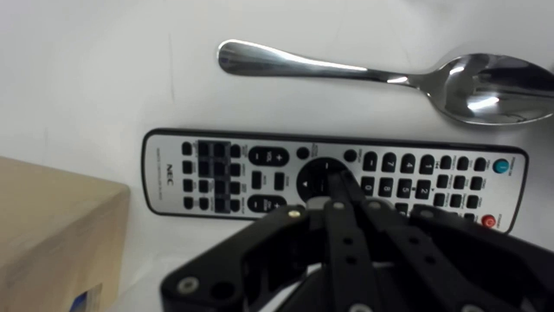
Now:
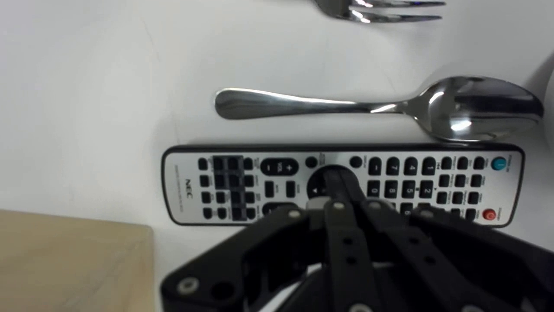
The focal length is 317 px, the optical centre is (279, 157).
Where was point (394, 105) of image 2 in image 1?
[408, 79]
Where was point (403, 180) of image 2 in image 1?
moved
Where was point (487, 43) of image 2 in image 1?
[514, 23]
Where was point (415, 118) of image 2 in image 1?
[428, 95]
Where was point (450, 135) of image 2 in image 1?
[467, 115]
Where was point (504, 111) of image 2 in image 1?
[527, 94]
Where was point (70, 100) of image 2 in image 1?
[59, 34]
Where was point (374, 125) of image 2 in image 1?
[385, 99]
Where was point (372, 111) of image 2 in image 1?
[385, 81]
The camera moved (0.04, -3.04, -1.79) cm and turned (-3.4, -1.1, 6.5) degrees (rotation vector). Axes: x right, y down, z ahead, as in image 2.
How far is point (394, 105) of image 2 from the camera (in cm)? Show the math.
Same point in image 1: (408, 79)
Lens distortion: small
With the camera's turn undone = (408, 79) rotated by (3.4, 1.1, -6.5) degrees = (407, 43)
Parallax in y = 43 - 105 = -62 px
Pixels from centre = 43 - 157 = -114 px
Depth = (focal length × move down - pixels from centre × move ahead) / parallax = (317 × (-3.04) - (-114) × (-1.79)) / (-62) = (-963.68 - 204.06) / (-62) = -1167.74 / (-62) = 18.8 cm
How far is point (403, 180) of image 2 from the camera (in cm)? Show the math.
Same point in image 1: it moved, so can't triangulate
Depth ≈ 18.9 cm
